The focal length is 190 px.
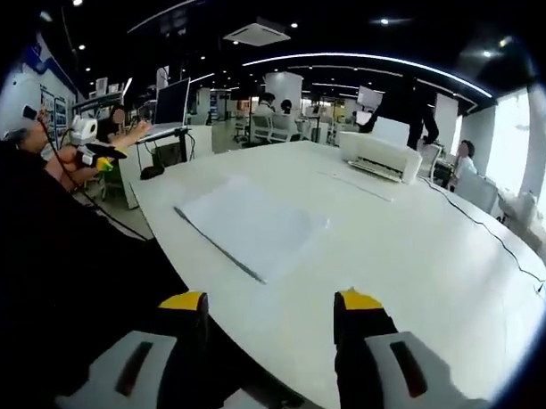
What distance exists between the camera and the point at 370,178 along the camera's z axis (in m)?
0.690

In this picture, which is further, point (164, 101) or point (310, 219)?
point (164, 101)

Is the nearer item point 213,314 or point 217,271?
point 213,314

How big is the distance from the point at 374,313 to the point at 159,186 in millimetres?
605

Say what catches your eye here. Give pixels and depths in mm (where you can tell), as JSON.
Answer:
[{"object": "cable", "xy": [483, 224]}, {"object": "table", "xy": [413, 260], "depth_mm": 281}, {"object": "white printer", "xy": [380, 156], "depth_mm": 765}, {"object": "laptop", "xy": [170, 109], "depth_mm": 781}]

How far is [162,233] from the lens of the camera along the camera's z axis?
315mm

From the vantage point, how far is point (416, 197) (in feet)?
1.872

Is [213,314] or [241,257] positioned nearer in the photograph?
[213,314]

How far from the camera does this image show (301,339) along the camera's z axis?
168 mm

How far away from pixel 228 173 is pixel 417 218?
2.049 feet

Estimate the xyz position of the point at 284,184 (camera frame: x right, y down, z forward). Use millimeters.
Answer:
(34, -62, 563)

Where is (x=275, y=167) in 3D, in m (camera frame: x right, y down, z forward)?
(0.009, -0.138, 0.702)

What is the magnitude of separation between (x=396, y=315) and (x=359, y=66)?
19.028ft

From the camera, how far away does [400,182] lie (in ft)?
2.301

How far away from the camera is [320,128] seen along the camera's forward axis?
408.5cm

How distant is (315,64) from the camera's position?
4431 mm

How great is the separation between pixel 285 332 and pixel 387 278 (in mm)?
188

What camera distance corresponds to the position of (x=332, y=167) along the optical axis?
779 millimetres
